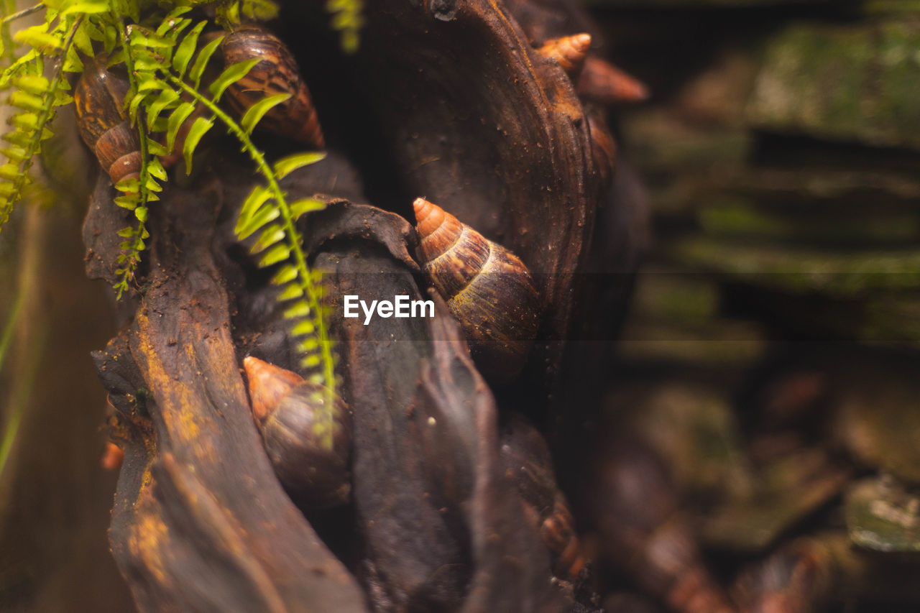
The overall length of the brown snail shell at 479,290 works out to 2.8 inches.
